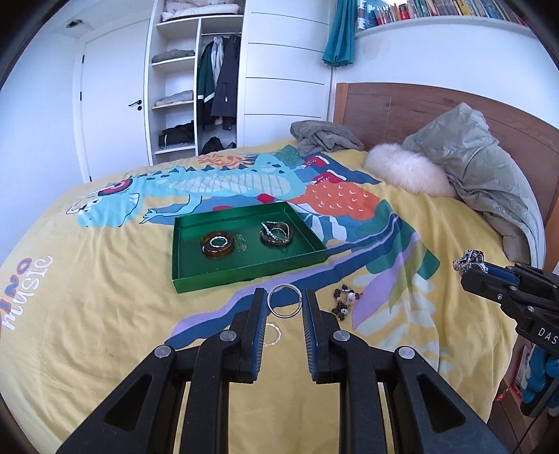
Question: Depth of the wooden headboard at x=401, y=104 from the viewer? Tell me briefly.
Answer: 0.786m from the camera.

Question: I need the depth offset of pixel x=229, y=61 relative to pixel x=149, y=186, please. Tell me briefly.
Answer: Close to 0.445m.

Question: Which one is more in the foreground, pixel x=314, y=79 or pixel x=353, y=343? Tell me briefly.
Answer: Pixel x=353, y=343, by the look of it.

